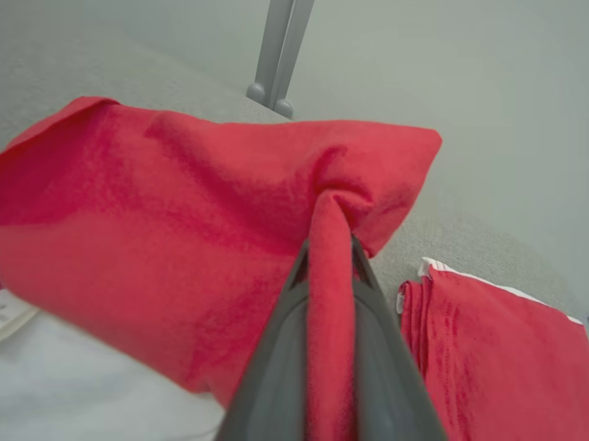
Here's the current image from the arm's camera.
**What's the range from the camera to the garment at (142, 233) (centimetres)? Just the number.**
14.7

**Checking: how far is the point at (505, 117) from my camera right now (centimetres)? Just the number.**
50.1

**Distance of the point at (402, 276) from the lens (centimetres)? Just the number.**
24.0

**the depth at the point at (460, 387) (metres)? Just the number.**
0.167

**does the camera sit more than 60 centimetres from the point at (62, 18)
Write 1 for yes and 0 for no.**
0

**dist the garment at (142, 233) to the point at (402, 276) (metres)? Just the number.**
0.188

